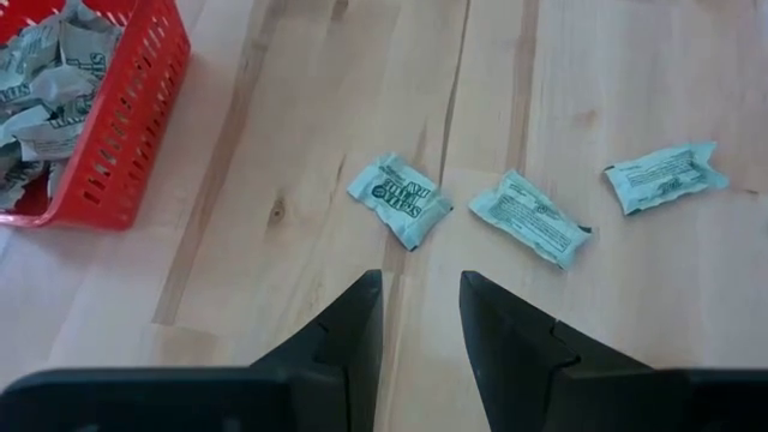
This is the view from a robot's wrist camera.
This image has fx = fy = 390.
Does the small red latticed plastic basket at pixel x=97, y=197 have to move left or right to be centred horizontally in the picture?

right

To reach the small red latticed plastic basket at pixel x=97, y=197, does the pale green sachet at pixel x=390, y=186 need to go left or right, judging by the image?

left

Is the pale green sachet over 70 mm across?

no

